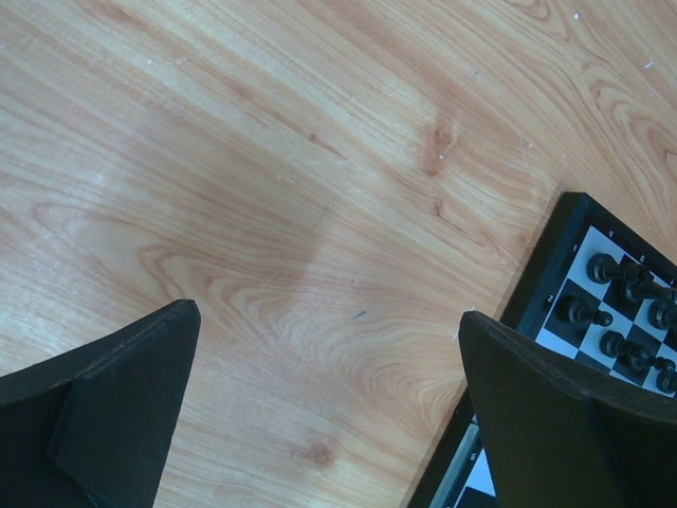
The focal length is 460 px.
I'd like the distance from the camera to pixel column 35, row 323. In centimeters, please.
Roughly 18.0 centimeters

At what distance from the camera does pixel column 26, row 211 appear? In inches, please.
Roughly 6.9 inches

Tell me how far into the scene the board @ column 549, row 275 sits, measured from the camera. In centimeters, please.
Roughly 25.3 centimeters

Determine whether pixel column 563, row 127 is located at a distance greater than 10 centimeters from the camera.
Yes

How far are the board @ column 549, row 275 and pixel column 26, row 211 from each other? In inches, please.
Roughly 9.9 inches

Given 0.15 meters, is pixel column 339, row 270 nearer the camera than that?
No

